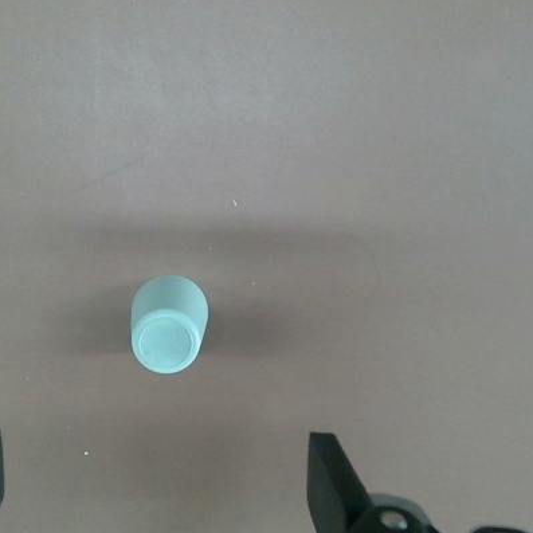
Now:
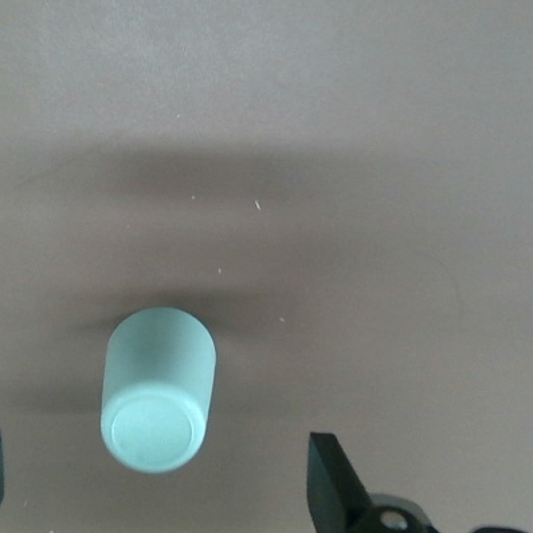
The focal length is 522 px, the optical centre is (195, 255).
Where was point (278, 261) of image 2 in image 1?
[250, 242]
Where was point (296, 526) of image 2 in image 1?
[269, 448]
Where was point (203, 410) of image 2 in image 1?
[199, 331]
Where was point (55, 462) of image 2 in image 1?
[91, 394]
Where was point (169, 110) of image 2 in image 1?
[176, 141]
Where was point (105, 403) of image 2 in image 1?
[133, 327]
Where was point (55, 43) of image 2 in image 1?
[103, 99]
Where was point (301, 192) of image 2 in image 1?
[264, 195]
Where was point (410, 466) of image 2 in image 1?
[351, 398]
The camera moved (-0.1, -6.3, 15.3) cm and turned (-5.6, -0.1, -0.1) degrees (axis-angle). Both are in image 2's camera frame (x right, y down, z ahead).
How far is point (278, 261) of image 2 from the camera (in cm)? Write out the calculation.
Match in image 1: (250, 242)
Lens distortion: small
With the camera's turn undone = (250, 242) rotated by (5.6, 0.1, 0.1) degrees = (251, 191)
Parallax in y = 191 - 261 = -70 px
Pixels from centre = 191 - 255 = -64 px
Depth = (focal length · move down - pixels from centre · move ahead) / parallax = (522 · (-6.3) - (-64) · 15.3) / (-70) = (-3288.6 - (-979.2)) / (-70) = -2309.4 / (-70) = 33.0 cm
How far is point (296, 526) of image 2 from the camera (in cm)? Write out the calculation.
Match in image 1: (269, 448)
Lens distortion: small
With the camera's turn undone = (269, 448) rotated by (5.6, 0.1, 0.1) degrees = (267, 392)
Parallax in y = 392 - 526 = -134 px
Pixels from centre = 392 - 255 = 137 px
Depth = (focal length · move down - pixels from centre · move ahead) / parallax = (522 · (-6.3) - 137 · 15.3) / (-134) = (-3288.6 - 2096.1) / (-134) = -5384.7 / (-134) = 40.2 cm
